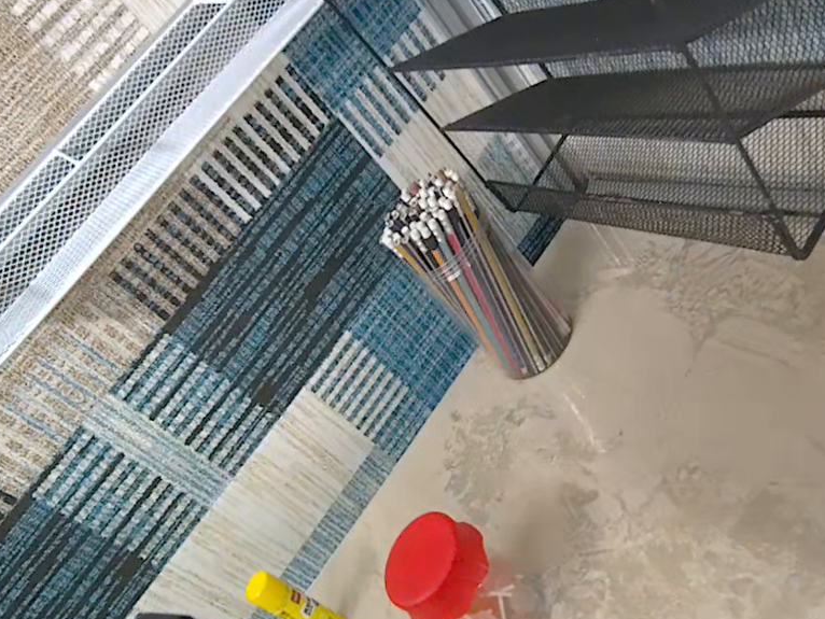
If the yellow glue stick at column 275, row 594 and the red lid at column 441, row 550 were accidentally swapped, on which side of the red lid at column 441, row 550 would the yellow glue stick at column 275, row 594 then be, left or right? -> right
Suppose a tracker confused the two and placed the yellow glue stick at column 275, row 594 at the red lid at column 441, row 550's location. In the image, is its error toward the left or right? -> right
